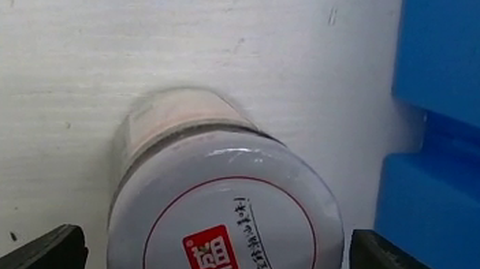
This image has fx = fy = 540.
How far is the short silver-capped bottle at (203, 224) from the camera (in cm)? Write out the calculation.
True size ≈ 5.9 cm
Edge pixels: (110, 217), (344, 237)
Size in pixels = √((344 - 110)² + (237 - 217)²) = 235 px
Depth = focal length · true size / size in pixels = 540 · 5.9 / 235 = 13.6 cm
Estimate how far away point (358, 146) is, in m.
0.236
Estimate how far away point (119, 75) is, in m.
0.206
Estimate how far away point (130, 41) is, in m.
0.203
